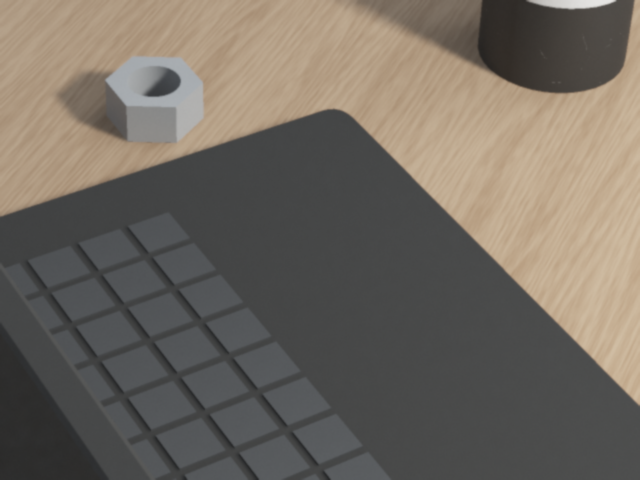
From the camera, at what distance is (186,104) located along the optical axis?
75.3cm

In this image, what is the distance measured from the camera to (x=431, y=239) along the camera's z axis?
27.58 inches

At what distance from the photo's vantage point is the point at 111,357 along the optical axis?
2.132ft

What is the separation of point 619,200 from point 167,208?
0.548ft

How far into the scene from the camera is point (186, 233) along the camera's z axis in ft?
2.292

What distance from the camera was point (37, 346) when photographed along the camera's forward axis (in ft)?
1.215

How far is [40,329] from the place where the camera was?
14.71 inches

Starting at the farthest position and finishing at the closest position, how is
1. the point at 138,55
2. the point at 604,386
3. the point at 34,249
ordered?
the point at 138,55 > the point at 34,249 > the point at 604,386

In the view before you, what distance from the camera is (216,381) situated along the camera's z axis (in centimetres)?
64.1

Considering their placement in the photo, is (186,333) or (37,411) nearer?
(37,411)

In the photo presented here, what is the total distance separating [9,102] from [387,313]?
19.2cm

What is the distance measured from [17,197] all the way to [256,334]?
123 mm

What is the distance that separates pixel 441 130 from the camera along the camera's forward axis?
769 mm

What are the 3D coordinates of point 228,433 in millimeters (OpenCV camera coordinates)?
(-28, 60, 624)

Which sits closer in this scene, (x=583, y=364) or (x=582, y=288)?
(x=583, y=364)

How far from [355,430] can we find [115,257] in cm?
11.3

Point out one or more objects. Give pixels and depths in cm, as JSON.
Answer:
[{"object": "nut", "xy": [154, 99], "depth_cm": 75.0}]

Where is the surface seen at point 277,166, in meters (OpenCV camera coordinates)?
(-0.015, -0.027, 0.729)
